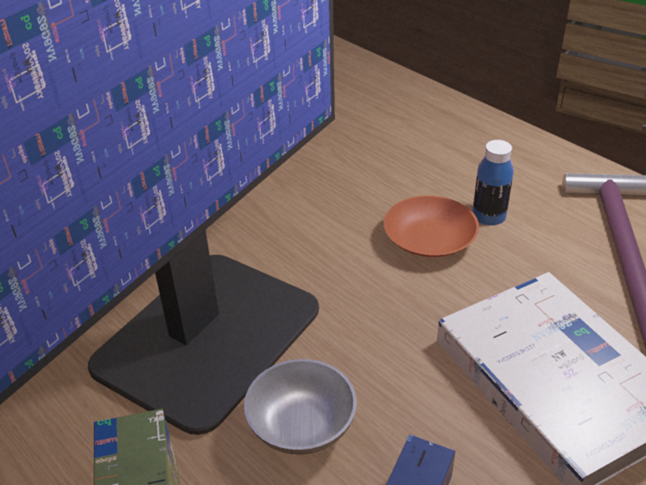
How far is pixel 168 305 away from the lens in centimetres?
80.9

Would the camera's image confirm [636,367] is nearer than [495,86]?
Yes

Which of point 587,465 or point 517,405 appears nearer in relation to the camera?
point 587,465

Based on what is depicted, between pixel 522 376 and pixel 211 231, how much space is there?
1.422ft

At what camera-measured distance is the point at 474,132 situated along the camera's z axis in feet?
3.793

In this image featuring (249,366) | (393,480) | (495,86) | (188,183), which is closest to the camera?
(393,480)

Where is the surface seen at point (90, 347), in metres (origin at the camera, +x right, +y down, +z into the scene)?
(-0.253, 0.114, 0.852)

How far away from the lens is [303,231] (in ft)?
3.256

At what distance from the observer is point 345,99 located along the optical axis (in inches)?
48.75

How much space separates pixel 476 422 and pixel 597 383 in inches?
4.79

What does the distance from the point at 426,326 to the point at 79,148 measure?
1.422 feet

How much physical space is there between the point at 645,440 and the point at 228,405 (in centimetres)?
39.0

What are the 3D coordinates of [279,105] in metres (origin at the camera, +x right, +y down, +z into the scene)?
(-0.045, -0.142, 0.813)

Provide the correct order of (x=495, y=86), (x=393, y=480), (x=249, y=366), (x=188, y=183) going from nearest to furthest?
(x=393, y=480), (x=188, y=183), (x=249, y=366), (x=495, y=86)

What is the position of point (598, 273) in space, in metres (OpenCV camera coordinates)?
(0.323, 0.036, 0.920)

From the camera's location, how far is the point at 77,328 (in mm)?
663

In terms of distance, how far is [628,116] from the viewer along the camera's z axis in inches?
92.13

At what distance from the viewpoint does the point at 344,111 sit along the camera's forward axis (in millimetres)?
1212

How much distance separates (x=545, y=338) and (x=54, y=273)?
48.1 cm

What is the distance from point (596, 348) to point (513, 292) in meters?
0.108

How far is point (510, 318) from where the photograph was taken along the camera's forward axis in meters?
0.824

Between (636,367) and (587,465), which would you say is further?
(636,367)

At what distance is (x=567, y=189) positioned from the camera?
1.024m
